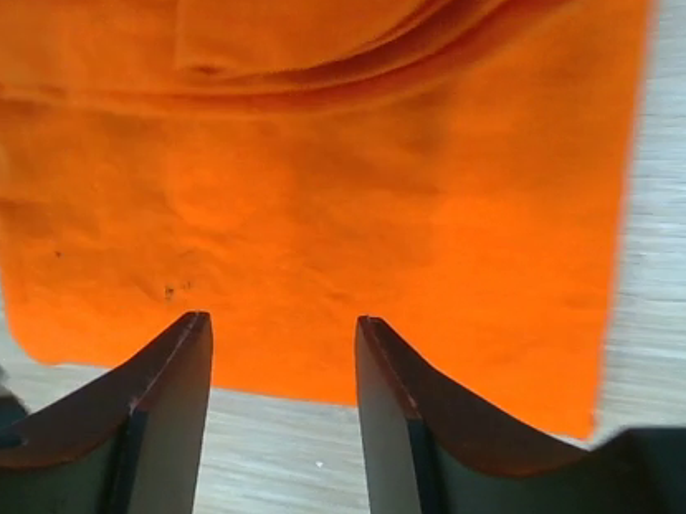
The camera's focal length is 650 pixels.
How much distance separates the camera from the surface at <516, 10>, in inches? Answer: It's roughly 6.5 in from the lens.
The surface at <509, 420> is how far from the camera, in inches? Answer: The surface at <509, 420> sits about 3.5 in away.
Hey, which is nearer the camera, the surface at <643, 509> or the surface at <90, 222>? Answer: The surface at <643, 509> is closer.
